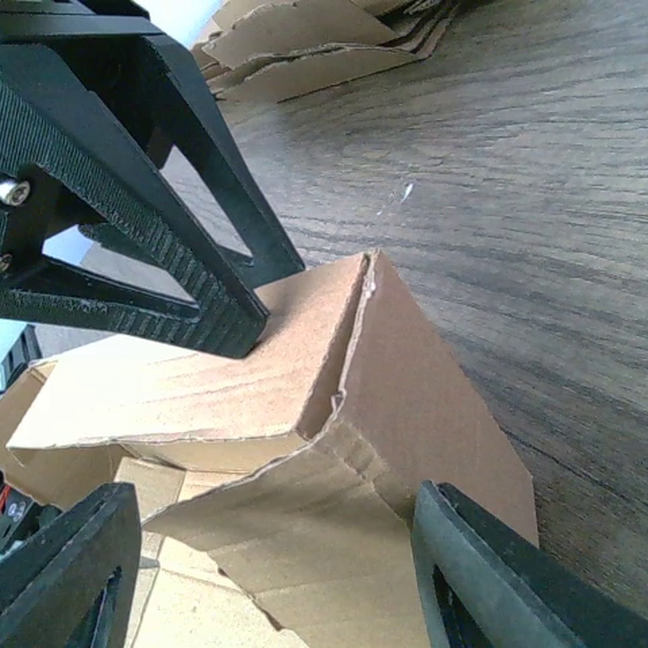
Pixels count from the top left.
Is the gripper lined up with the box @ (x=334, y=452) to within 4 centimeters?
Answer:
Yes
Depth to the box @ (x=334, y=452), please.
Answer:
9.1 centimeters
